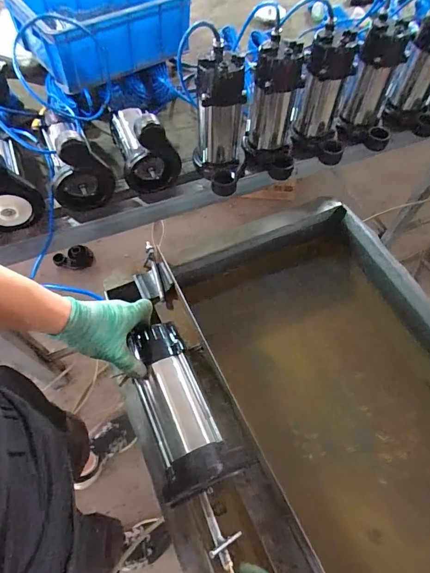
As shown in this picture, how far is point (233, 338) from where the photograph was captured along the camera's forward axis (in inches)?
32.57

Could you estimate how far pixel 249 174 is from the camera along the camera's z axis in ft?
2.730

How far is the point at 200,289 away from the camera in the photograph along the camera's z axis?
823 mm

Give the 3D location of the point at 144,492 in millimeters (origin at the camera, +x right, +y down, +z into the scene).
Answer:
(-242, 709, 1203)

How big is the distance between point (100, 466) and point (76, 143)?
0.986 meters

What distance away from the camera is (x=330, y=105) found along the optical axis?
0.798 m

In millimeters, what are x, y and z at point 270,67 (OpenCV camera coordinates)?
(108, -429, 685)

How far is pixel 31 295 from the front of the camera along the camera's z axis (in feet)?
1.301

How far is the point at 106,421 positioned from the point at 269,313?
813 mm

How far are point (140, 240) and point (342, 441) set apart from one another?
4.108 feet

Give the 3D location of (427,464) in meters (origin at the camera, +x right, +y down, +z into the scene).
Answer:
(0.436, 0.365, 0.718)

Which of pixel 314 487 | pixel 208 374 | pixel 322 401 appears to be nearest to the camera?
pixel 208 374

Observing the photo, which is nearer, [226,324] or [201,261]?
[201,261]

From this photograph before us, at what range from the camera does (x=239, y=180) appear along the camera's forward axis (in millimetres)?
836

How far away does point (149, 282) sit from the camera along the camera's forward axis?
65.9 cm

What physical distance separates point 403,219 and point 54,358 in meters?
1.479

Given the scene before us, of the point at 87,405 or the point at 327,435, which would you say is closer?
the point at 327,435

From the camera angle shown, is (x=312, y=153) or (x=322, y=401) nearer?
(x=322, y=401)

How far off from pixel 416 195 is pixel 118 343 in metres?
1.315

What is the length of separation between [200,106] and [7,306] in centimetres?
51.8

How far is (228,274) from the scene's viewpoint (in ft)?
2.683

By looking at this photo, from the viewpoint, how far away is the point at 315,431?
73.5 cm

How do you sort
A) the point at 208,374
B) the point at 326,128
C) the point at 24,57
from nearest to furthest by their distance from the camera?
1. the point at 208,374
2. the point at 326,128
3. the point at 24,57
